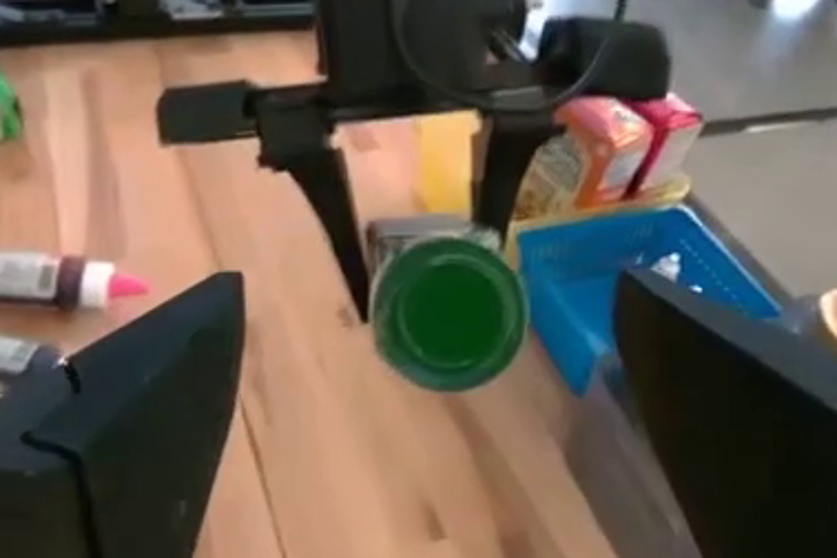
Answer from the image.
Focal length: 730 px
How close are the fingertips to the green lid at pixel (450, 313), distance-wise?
Looks like 9.6 centimeters.
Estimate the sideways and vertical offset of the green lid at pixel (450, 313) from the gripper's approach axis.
Move the gripper 0.9 centimeters right and 4.9 centimeters down.
